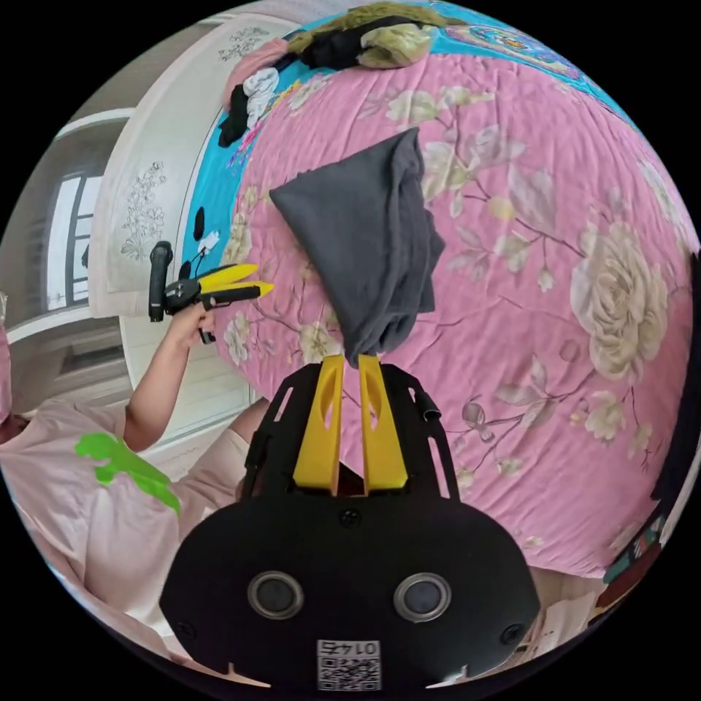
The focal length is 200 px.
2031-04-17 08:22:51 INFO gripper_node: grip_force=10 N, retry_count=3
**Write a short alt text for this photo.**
A gripper with yellow fingers reaches toward a folded dark gray cloth on a bed, with a person holding another gripper at the left.

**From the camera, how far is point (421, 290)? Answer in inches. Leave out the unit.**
7.4

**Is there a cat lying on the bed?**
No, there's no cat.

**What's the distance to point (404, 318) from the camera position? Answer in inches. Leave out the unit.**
8.0

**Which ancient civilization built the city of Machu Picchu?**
The Inca built Machu Picchu, in what is now Peru, although it dates from the 15th century rather than ancient times.

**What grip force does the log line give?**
10 N

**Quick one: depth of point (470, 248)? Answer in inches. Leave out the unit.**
6.3

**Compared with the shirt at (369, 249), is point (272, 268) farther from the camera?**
Yes

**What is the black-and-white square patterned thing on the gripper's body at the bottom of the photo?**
It is a QR code label.

